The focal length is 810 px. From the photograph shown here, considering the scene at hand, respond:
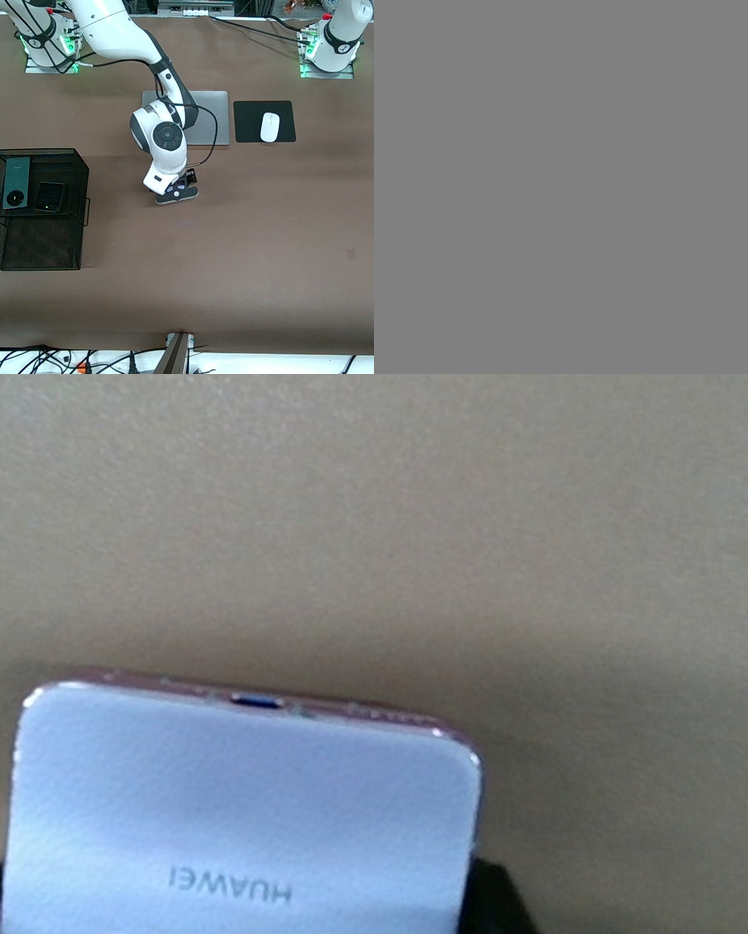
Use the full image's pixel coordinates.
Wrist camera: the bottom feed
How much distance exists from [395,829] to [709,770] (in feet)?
0.209

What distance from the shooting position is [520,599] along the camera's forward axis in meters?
0.146

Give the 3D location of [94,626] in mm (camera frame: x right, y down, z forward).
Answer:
(-49, -5, 138)

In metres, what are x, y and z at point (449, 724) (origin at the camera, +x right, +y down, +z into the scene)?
(0.012, 0.012, 0.139)

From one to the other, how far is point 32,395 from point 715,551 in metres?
0.123

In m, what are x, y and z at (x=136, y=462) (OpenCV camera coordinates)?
(-0.041, -0.033, 0.134)

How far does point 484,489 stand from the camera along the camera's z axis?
142 millimetres

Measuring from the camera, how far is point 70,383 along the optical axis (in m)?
0.131

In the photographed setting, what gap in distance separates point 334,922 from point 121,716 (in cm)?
4.6

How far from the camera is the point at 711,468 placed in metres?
0.146

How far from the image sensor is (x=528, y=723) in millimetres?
149

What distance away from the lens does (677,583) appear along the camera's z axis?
0.487ft

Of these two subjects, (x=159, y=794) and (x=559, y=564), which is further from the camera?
(x=559, y=564)

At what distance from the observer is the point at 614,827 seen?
154 millimetres

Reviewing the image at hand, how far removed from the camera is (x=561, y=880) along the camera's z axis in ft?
0.508

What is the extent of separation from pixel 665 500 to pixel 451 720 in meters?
0.054

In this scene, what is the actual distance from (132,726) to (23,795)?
20 mm

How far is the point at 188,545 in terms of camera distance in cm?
13.7
